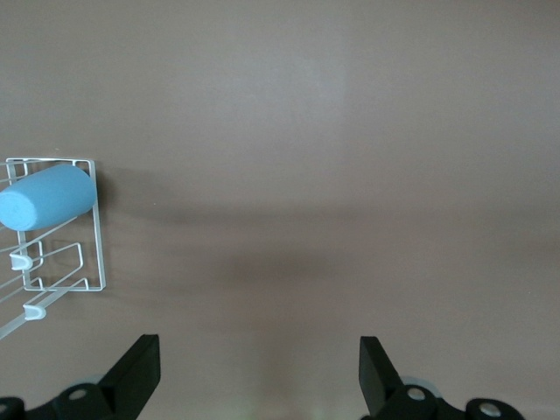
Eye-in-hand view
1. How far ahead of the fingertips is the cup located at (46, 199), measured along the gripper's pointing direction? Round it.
0.27 m.
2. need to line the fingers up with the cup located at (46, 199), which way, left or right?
Left.
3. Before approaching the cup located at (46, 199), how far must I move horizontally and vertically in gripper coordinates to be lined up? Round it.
Left 0.29 m and up 0.06 m.
